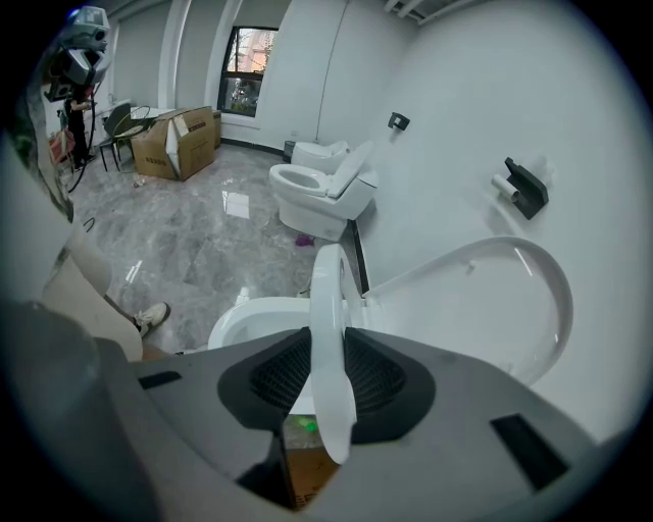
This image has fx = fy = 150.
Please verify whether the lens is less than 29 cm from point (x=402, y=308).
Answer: Nope.
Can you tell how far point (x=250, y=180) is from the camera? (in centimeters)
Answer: About 155.3 cm.
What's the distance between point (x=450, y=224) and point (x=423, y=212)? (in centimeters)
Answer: About 19.7 cm.
